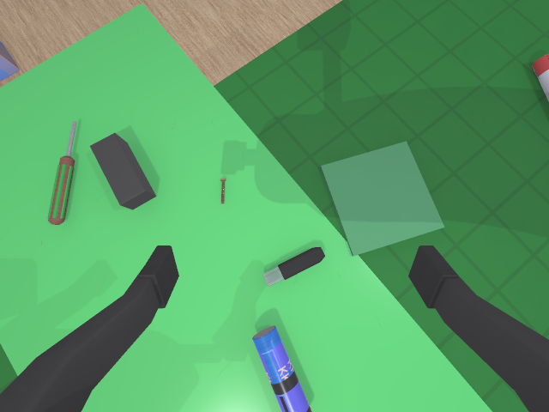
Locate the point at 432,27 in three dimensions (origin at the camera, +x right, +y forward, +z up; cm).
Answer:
(17.7, 28.5, 19.9)

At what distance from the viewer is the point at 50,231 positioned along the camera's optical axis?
9.25 inches

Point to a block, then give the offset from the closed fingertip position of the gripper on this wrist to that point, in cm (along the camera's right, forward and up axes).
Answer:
[123,172], offset (-14.2, 10.6, 5.5)

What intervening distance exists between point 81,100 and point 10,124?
0.073 metres

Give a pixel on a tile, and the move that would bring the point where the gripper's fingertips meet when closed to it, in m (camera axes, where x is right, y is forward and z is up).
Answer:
[381, 198], offset (0.091, 0.121, 0.032)

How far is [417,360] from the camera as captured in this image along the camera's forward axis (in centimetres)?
21.4

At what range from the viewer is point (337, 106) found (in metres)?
0.264

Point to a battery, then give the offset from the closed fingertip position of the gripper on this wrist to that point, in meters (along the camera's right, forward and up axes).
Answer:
(280, 371), offset (-0.004, 0.074, -0.099)

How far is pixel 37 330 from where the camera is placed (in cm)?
21.7

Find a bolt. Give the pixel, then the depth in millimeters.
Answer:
(223, 189), 240 millimeters

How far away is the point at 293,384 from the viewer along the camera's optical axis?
0.632 feet

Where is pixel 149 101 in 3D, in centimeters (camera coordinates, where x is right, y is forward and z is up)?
(-12.9, 26.4, 10.8)

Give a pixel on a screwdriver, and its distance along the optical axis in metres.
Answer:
(63, 184), 0.234 metres

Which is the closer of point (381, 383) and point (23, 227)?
point (381, 383)

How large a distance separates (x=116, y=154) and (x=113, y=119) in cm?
5.7

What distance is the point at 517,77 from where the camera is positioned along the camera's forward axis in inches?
10.70

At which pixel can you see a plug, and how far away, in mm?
[294, 266], 218 mm

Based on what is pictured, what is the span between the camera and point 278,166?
24.9 cm

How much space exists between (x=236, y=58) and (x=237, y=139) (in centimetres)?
123.6

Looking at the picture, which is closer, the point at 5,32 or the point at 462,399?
the point at 462,399

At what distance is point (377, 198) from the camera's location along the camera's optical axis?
0.784 feet

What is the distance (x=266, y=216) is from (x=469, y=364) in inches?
8.34

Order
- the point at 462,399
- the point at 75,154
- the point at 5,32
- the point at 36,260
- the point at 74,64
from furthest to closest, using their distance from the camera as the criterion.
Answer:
the point at 5,32
the point at 74,64
the point at 75,154
the point at 36,260
the point at 462,399
